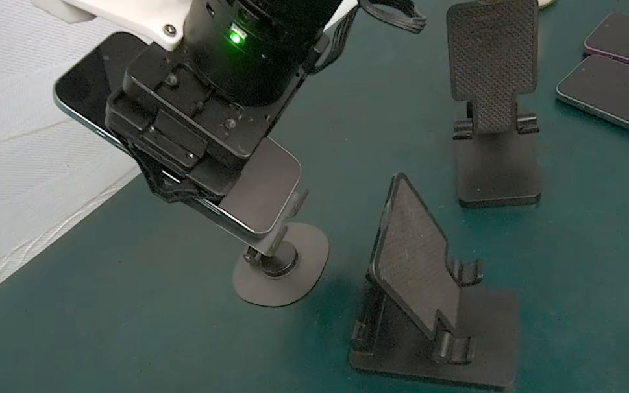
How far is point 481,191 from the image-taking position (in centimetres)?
35.9

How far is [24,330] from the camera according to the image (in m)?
0.441

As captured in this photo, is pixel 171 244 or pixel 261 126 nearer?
pixel 261 126

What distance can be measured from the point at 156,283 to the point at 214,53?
10.28 inches

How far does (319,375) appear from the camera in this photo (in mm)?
309

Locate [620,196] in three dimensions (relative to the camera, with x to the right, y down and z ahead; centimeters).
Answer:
(24.9, -0.2, 31.6)

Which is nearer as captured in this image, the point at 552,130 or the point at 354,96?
the point at 552,130

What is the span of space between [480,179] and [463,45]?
10.5cm

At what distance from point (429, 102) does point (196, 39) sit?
0.304m

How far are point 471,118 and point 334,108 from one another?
0.626ft

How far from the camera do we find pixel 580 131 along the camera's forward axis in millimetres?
376

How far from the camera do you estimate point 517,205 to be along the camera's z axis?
1.128ft

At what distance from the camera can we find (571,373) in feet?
0.805

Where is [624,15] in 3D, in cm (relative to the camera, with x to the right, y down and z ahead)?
(34.7, -19.2, 45.1)

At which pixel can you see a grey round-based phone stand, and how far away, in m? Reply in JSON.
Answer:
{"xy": [280, 275], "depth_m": 0.379}

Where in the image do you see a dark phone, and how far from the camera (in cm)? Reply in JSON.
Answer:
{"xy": [91, 78], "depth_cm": 31.1}

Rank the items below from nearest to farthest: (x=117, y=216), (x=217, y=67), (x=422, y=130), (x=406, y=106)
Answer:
1. (x=217, y=67)
2. (x=422, y=130)
3. (x=406, y=106)
4. (x=117, y=216)

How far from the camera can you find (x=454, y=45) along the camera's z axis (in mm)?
339

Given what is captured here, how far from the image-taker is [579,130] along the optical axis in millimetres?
378
